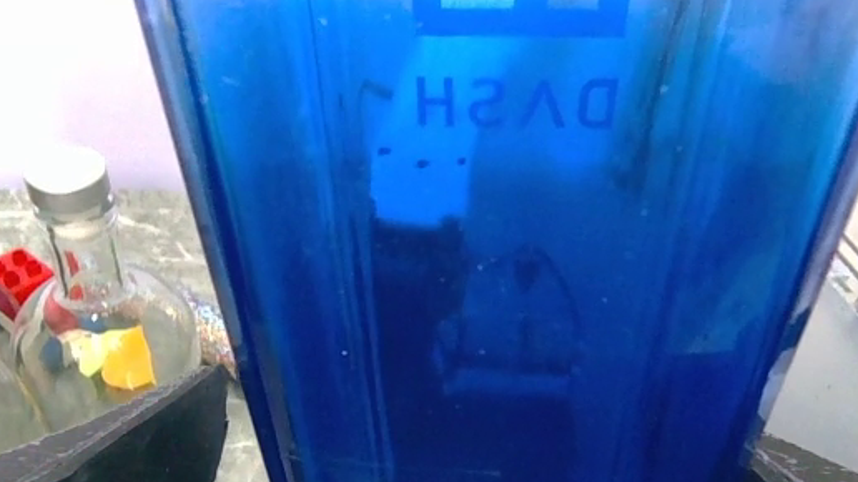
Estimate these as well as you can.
[request] Looking at this frame, how far are the fingertips from the blue bottle, in metres? Round it.
[reply] 0.09 metres.
[request] Left or right of the claw is the cap?
[reply] Left.
[request] Would the gripper still be short of the cap after advancing 0.3 metres in the direction it points?
[reply] No.
